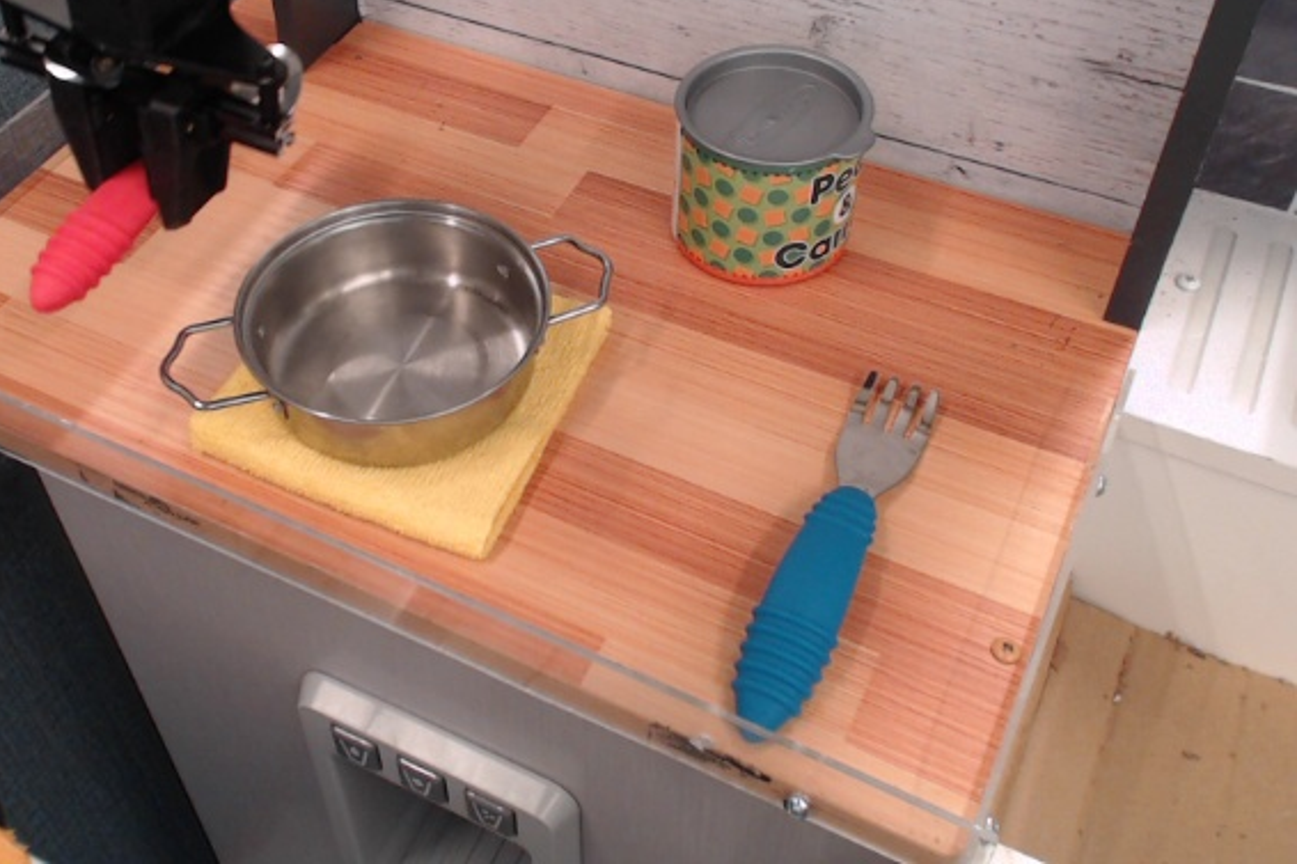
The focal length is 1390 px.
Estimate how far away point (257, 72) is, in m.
0.399
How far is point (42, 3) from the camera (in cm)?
41.7
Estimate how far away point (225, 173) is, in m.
0.451
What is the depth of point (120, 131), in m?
0.445
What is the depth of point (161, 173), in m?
0.428
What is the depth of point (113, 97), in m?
0.429
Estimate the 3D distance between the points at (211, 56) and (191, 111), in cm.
1.9
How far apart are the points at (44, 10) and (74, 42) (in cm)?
1.3
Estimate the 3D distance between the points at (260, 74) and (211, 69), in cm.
1.4
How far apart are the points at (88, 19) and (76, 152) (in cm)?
5.2
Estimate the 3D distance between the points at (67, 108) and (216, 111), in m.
0.050
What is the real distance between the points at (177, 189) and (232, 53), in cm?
5.0
